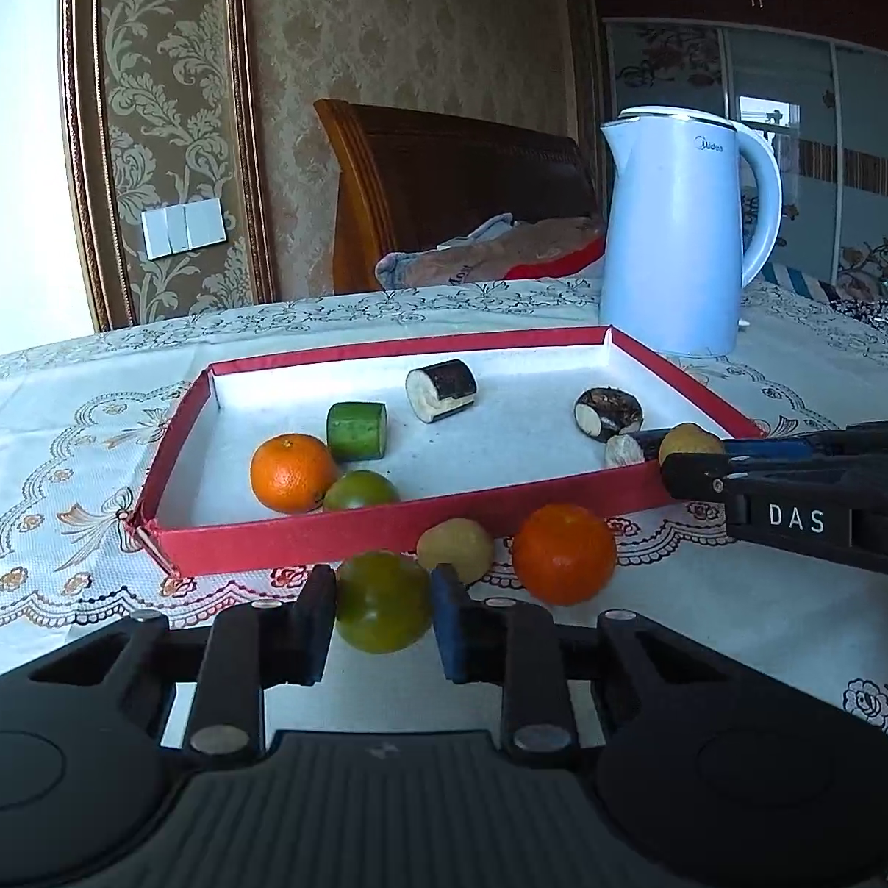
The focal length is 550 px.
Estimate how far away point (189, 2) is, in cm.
75.7
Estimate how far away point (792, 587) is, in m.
0.20
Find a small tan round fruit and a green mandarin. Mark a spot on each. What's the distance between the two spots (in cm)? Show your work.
Small tan round fruit: at (454, 549), depth ≈ 21.7 cm
Green mandarin: at (360, 490), depth ≈ 24.2 cm
Difference in the image plane ≈ 4.4 cm
Depth difference = 24.2 - 21.7 = 2.5 cm
Straight-line distance = √(difference in the image plane² + depth difference²) = √(4.4² + 2.5²) = 5.1 cm
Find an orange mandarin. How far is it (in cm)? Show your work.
Pixel: (290, 472)
Edges: (268, 508), (314, 436)
Span in pixels = √((314 - 268)² + (508 - 436)²) = 85 px
True span ≈ 4.2 cm
Depth = focal length · true span / span in pixels = 550 · 4.2 / 85 = 27.2 cm
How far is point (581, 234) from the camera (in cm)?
166.9
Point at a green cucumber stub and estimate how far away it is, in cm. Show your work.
Pixel: (356, 431)
Edges: (327, 433), (387, 430)
Span in pixels = √((387 - 327)² + (433 - 430)²) = 60 px
True span ≈ 3.4 cm
Depth = focal length · true span / span in pixels = 550 · 3.4 / 60 = 31.2 cm
